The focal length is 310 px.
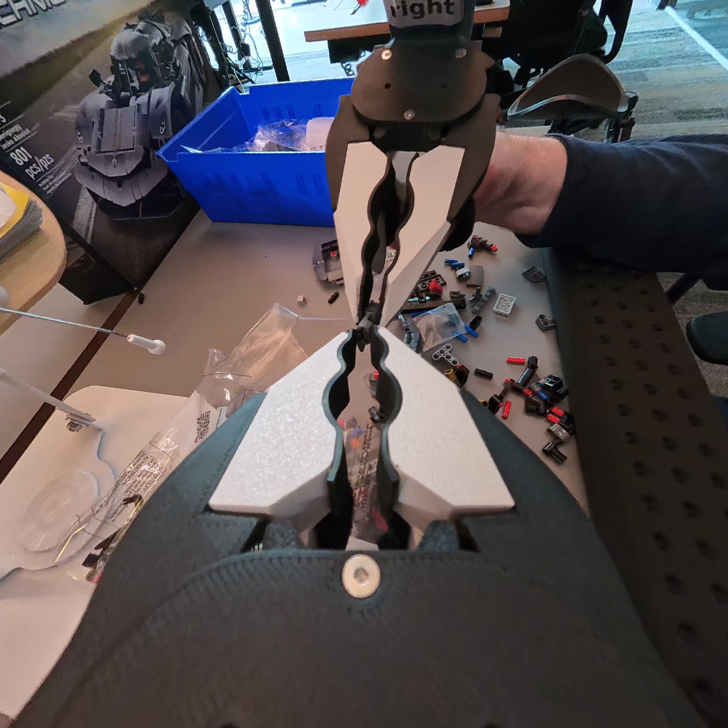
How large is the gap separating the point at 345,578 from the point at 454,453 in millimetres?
37

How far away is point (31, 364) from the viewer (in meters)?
0.364

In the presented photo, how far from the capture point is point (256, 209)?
17.00 inches

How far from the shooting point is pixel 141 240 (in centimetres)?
41.2

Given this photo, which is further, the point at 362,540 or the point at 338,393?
the point at 362,540

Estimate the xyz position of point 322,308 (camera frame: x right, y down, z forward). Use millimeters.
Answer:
(-48, -64, 352)

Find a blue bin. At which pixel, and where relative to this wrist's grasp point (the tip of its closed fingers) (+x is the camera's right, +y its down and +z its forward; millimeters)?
(256, 169), offset (-132, -221, 221)

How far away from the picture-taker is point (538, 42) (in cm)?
136.7

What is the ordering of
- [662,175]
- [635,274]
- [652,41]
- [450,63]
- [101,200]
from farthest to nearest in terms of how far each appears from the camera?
[652,41] > [101,200] > [635,274] > [662,175] > [450,63]

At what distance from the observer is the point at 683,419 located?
221 millimetres

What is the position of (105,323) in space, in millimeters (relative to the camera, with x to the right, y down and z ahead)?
(-327, -51, 386)

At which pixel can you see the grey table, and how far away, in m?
[220, 283], 0.398 m

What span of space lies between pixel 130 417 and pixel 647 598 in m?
0.422

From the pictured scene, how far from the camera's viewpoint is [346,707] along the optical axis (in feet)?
0.122

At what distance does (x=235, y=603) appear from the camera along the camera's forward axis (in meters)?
0.046

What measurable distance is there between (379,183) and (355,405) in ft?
0.595

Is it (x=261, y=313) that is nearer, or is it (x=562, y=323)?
(x=562, y=323)

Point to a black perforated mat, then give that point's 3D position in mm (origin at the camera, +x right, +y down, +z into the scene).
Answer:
(630,394), at (204, 23, 233)

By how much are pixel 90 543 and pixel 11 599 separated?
0.214ft

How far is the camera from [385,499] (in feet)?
0.249
